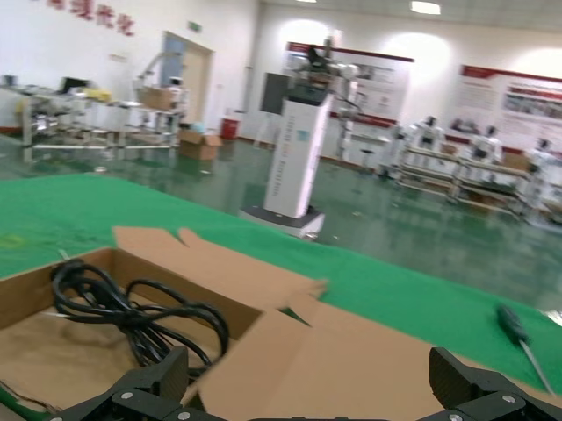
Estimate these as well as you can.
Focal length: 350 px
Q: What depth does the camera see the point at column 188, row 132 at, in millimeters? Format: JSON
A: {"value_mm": 5448}
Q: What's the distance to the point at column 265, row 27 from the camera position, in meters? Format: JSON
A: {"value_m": 6.648}
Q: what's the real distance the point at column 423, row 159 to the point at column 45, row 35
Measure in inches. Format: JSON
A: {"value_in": 227.4}
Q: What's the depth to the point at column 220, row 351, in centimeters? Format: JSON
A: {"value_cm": 35.7}
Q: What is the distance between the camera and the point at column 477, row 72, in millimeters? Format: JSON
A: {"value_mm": 5704}
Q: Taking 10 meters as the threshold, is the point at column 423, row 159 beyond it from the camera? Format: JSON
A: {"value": false}
